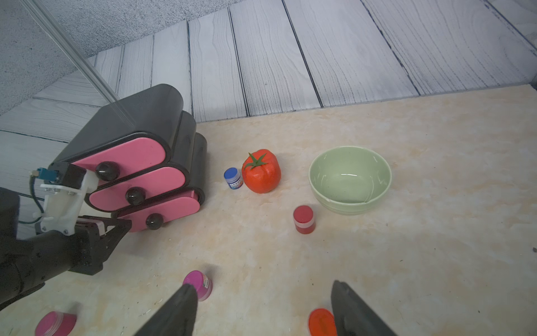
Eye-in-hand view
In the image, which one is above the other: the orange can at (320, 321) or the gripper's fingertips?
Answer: the gripper's fingertips
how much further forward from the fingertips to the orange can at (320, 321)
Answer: 56 mm
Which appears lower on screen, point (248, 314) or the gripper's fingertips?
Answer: point (248, 314)
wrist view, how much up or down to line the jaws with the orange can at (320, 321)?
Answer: down: 133 mm
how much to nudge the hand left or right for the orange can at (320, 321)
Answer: right: 60 mm
